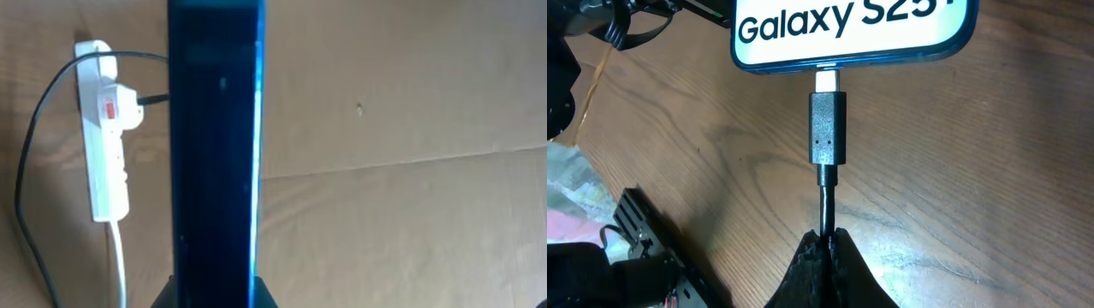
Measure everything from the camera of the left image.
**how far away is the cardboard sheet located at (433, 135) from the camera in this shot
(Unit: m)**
0.932

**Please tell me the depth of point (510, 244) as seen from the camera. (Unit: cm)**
92.3

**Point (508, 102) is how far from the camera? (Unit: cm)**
91.8

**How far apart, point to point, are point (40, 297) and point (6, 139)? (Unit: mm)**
141

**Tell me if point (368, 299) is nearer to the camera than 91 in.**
Yes.

